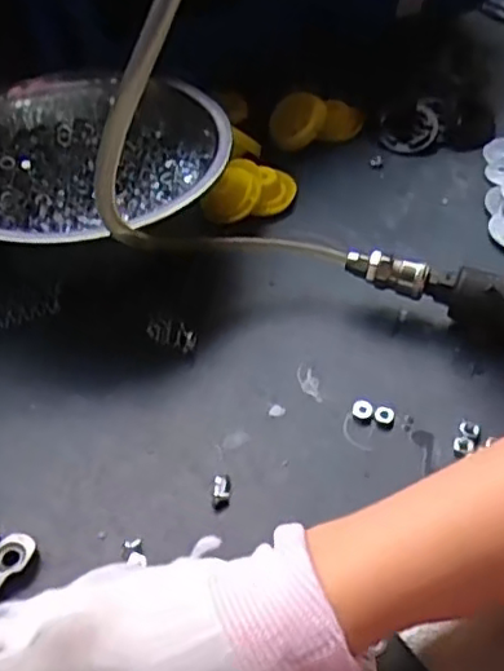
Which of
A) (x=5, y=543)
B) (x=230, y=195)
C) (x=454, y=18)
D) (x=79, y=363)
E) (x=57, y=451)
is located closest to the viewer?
(x=5, y=543)

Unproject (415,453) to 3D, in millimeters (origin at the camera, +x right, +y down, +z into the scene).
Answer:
(85, 61, 379)

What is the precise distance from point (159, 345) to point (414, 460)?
0.16 m

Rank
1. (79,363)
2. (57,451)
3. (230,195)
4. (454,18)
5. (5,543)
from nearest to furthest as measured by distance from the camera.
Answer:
(5,543), (57,451), (79,363), (230,195), (454,18)

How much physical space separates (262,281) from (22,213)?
16.3 centimetres

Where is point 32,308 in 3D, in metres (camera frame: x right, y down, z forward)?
(-0.129, -0.016, 0.440)

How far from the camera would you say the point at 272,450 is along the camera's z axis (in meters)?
0.39

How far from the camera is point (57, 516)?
36.0cm

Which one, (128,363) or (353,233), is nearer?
(128,363)

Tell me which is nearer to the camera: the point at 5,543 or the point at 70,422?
the point at 5,543

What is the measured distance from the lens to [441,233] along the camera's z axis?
50.5 cm

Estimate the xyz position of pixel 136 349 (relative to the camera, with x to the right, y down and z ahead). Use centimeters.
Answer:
(-6.7, 0.8, 43.0)

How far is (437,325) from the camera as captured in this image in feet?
1.44

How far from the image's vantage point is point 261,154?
540 mm

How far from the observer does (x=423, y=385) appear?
1.346 feet

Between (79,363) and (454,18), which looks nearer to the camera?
(79,363)

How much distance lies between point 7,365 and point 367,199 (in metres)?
0.27

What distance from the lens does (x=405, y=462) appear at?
1.241 feet

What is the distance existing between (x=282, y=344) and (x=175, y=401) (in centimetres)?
7.4

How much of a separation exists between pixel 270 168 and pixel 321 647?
13.95 inches

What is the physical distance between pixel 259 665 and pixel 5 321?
273 mm

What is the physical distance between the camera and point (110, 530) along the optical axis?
0.35 metres

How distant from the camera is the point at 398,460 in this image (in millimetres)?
379
